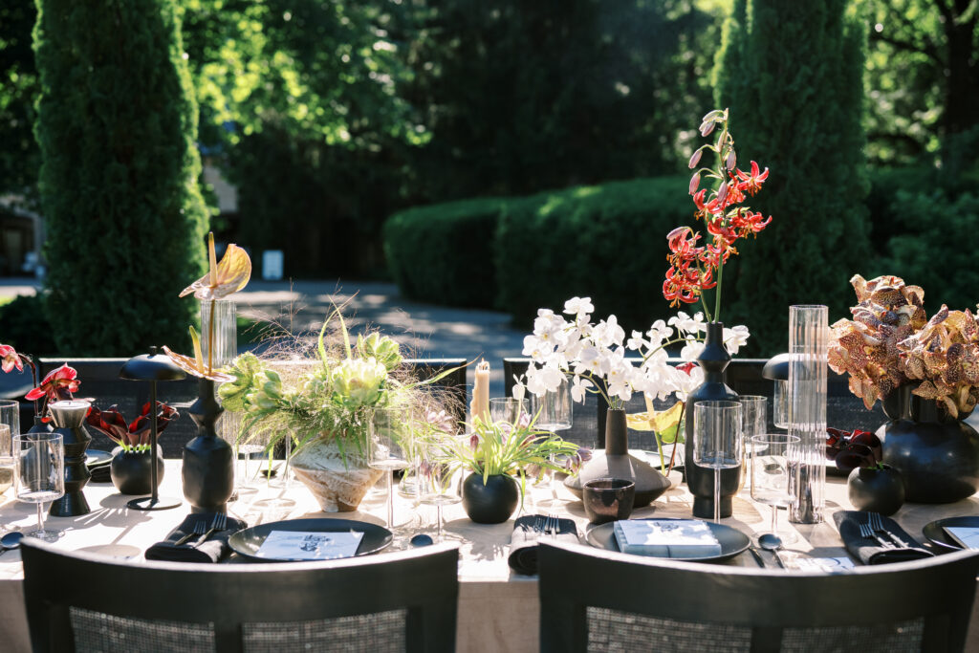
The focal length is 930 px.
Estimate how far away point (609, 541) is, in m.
1.89
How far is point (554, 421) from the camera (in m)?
2.43
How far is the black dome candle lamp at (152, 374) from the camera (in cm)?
224.2
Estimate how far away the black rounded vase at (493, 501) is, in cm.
210.5
